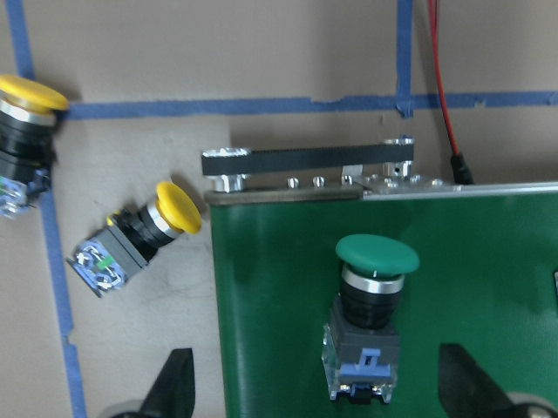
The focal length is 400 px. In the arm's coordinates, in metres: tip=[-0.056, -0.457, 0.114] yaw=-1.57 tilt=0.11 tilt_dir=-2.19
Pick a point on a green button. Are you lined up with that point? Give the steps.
Green button: at (369, 252)
Spot straight below the gripper: (296, 299)
Offset right in the image ~ 0.034 m
Offset up in the image ~ 0.030 m
Image right, in the arm's axes = (cos(yaw), sin(yaw)) = (cos(-1.57), sin(-1.57)) = (0.001, -1.000)
Image up, in the arm's axes = (-sin(yaw), cos(yaw)) = (1.000, 0.001)
Move = offset right * image right + offset up * image up = 0.034 * (0.001, -1.000) + 0.030 * (1.000, 0.001) = (0.030, -0.034) m
Goal = tip + move = (-0.056, -0.457) + (0.030, -0.034) = (-0.026, -0.491) m
Distance to move = sqrt(0.030**2 + (-0.034)**2) = 0.045 m
Lined up (within 0.02 m)? 0.045 >= 0.02, so no
